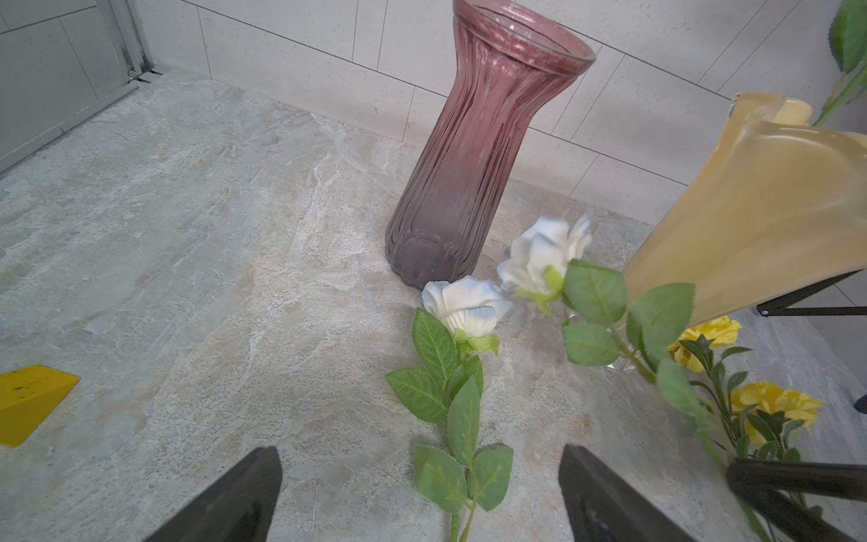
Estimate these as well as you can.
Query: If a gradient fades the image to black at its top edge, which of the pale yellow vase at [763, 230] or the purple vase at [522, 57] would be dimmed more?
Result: The purple vase
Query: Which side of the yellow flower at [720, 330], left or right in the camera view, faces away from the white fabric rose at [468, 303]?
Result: Right
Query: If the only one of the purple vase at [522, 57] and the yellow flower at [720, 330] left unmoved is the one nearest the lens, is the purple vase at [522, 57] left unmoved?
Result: Yes
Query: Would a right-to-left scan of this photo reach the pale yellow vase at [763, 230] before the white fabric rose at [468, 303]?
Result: Yes
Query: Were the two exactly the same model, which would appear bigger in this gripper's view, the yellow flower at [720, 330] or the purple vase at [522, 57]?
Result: The purple vase
